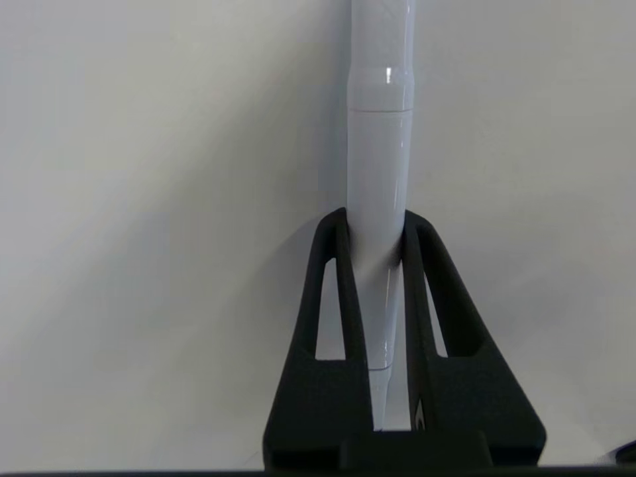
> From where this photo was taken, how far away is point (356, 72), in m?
It's roughly 0.100 metres from the lens.
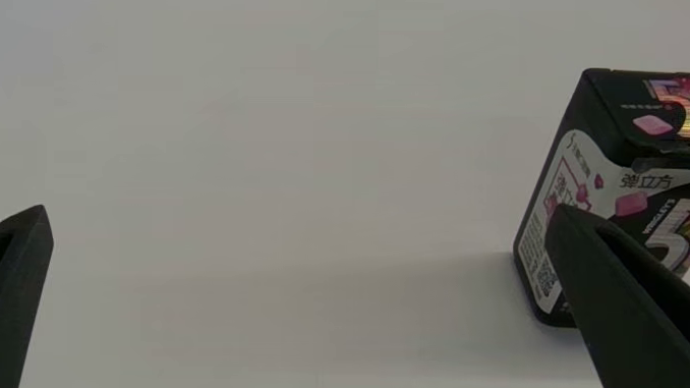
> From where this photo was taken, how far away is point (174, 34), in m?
It's roughly 0.390 metres from the lens.
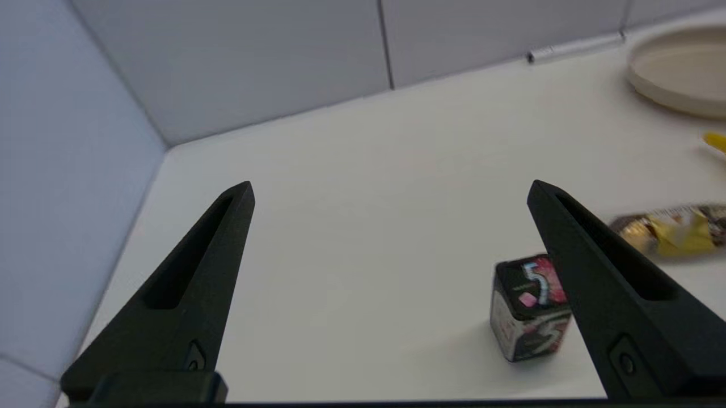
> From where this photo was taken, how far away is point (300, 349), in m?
It's roughly 0.323 metres from the lens.
